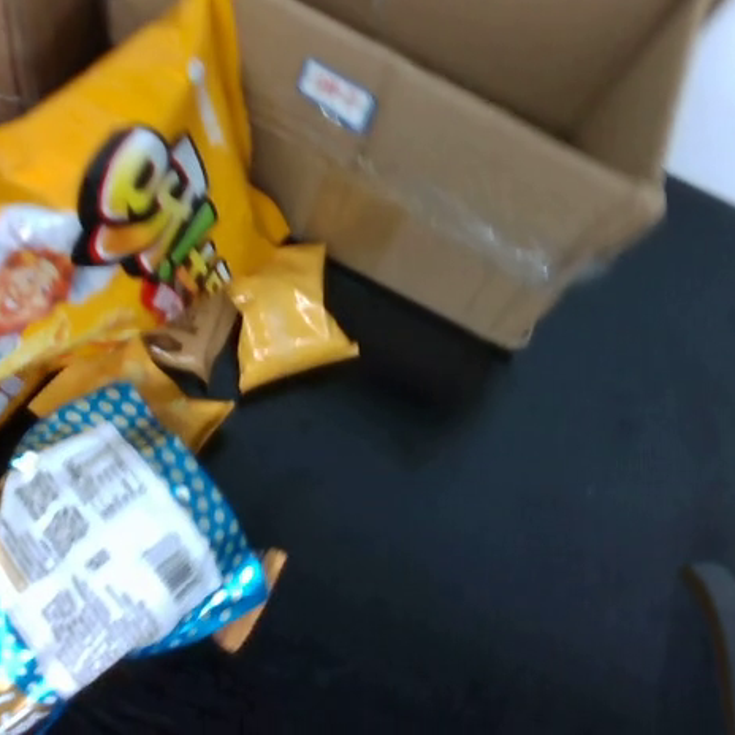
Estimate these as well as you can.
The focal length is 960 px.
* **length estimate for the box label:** 42 millimeters.
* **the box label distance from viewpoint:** 466 millimeters.
